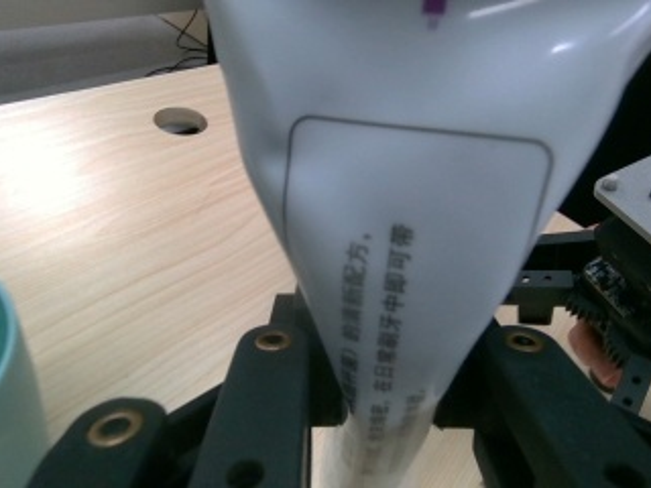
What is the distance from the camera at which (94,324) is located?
0.261m

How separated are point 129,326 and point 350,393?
228mm

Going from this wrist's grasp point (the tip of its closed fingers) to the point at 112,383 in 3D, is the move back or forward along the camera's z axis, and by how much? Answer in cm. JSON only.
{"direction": "forward", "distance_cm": 12.7}

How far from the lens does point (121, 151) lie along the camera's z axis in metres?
0.376

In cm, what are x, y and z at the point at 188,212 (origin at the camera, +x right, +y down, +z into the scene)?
(-10.6, -2.4, 34.4)

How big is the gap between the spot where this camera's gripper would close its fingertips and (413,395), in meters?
0.044

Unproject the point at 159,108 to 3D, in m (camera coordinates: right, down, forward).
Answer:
(-0.163, -0.133, 0.435)

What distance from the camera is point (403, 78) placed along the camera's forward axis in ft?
0.166

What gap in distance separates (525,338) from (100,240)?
298mm

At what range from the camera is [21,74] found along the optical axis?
4.957 ft

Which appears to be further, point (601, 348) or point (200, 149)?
point (200, 149)

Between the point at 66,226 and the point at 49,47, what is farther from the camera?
the point at 49,47

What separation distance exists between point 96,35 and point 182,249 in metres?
1.807

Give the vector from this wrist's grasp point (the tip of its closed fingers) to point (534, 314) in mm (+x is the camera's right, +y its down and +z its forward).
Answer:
(94, 28, 107)

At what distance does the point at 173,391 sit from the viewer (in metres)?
0.245

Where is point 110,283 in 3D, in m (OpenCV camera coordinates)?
(-0.137, 0.025, 0.283)

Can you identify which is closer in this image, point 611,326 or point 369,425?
point 369,425

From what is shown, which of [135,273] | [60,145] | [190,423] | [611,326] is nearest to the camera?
[190,423]

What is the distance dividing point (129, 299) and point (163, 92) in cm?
26.5

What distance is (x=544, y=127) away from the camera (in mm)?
50

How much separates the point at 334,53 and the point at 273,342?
46 mm

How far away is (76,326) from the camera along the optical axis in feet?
0.844

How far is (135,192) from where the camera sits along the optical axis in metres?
0.345

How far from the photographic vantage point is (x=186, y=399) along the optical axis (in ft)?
0.800

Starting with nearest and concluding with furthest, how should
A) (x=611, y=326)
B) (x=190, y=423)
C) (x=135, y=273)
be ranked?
(x=190, y=423), (x=611, y=326), (x=135, y=273)

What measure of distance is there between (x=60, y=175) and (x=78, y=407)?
19.1cm

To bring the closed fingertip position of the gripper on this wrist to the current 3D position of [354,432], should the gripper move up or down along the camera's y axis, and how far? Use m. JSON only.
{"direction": "down", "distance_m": 0.027}
